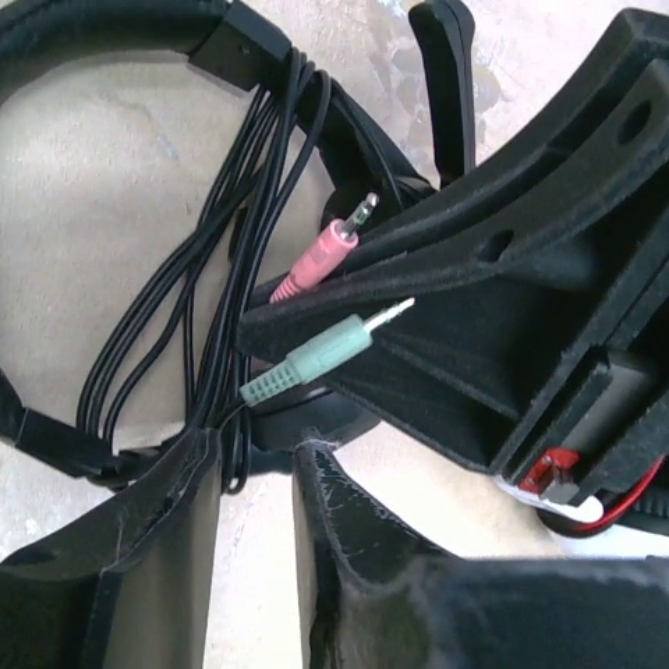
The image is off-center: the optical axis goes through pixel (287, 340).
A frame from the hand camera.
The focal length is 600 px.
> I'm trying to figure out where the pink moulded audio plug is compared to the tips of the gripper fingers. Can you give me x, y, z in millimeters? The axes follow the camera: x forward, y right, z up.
[4, 19, 49]
